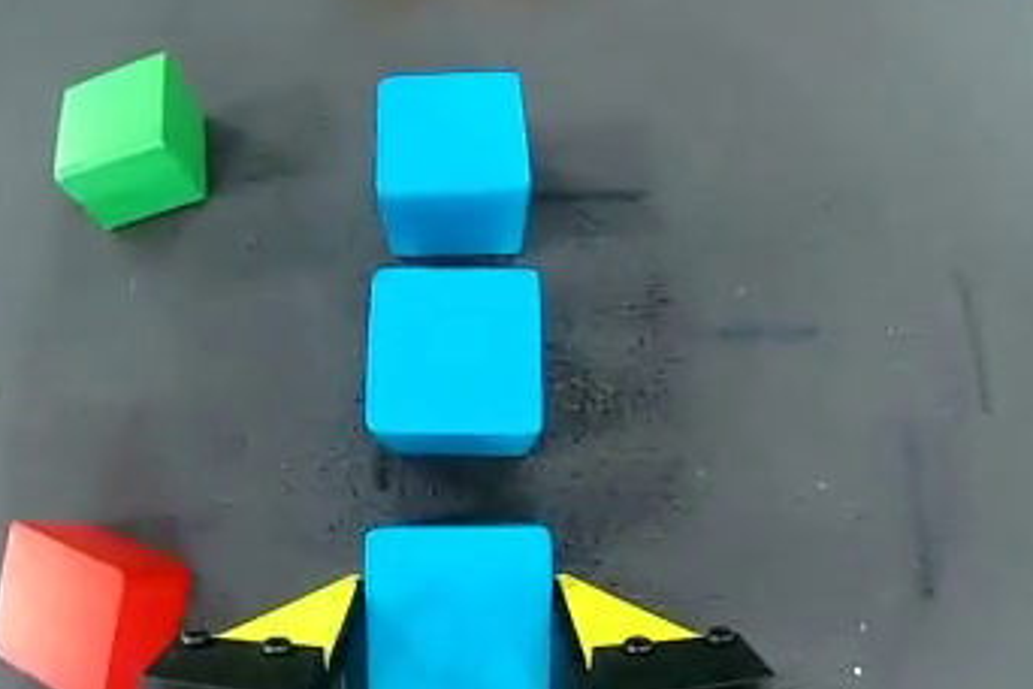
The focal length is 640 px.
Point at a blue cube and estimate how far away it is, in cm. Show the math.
Position in the image: (451, 131)
Endpoints: (379, 164), (530, 164)
Apparent span = 530 - 379 = 151 px
Real span ≈ 2.9 cm
Distance from the camera = focal length · real span / apparent span = 640 · 2.9 / 151 = 12.3 cm
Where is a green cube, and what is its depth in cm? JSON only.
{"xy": [131, 155], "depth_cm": 12.2}
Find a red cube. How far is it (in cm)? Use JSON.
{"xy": [89, 602], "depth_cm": 9.3}
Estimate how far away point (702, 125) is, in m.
0.15
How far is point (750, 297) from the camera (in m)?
0.14
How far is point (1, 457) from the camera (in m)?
0.13
